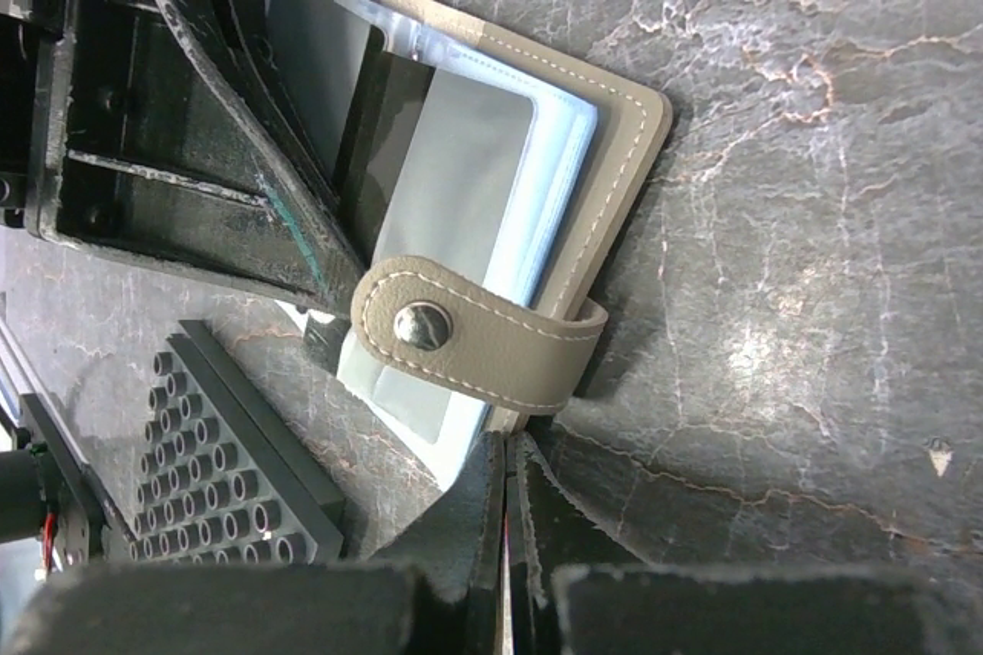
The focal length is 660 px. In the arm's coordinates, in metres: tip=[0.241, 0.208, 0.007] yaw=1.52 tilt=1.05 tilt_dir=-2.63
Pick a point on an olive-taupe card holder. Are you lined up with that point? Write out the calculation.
Olive-taupe card holder: at (510, 360)
Spot straight below the gripper: (524, 440)
Gap right in the picture: about 0.020 m (as if seen from straight overhead; perspective puts the point's pixel left of the landing spot)
Gap up in the picture: about 0.020 m
Picture right, in the arm's axes = (cos(yaw), sin(yaw)) = (cos(1.52), sin(1.52)) = (0.051, 0.999)
Picture up, in the arm's axes = (-sin(yaw), cos(yaw)) = (-0.999, 0.051)
Move = gap right * picture right + gap up * picture up = 0.020 * (0.051, 0.999) + 0.020 * (-0.999, 0.051) = (-0.019, 0.021) m
Target = tip + move = (0.241, 0.208) + (-0.019, 0.021) = (0.222, 0.229) m
Distance to move = sqrt((-0.019)^2 + 0.021^2) = 0.028 m
Lined up (within 0.02 m)? 0.028 >= 0.02, so no
